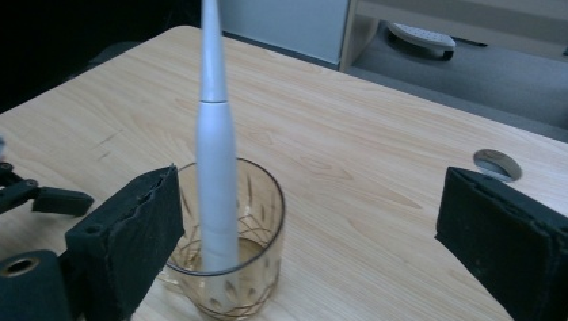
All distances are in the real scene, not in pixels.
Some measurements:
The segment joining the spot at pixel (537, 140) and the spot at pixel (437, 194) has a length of 18 centimeters.
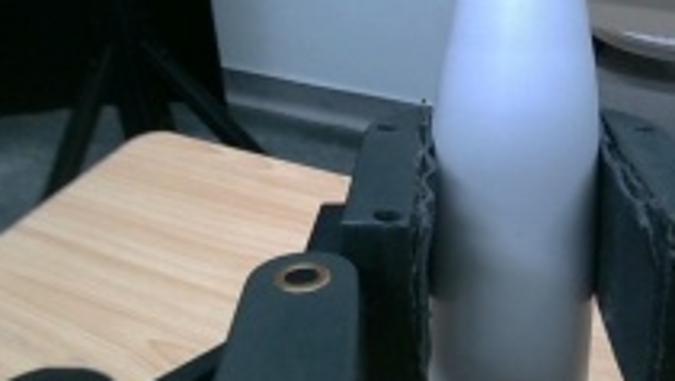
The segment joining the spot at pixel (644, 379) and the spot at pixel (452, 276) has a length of 3 centimeters.
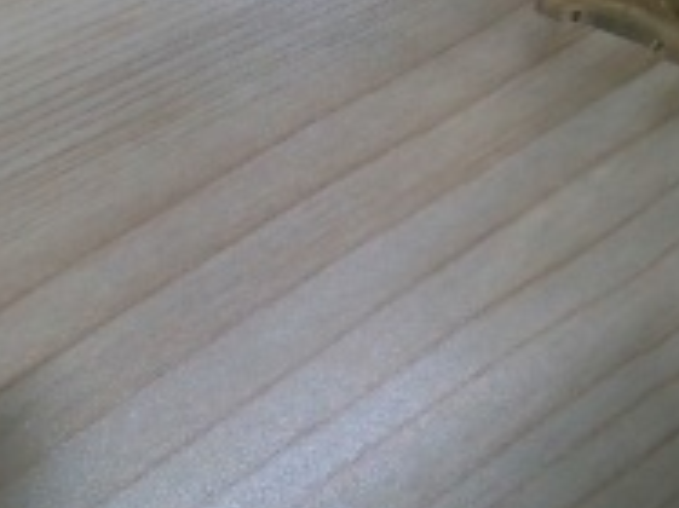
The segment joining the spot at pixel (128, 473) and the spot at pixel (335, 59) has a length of 8 centimeters.
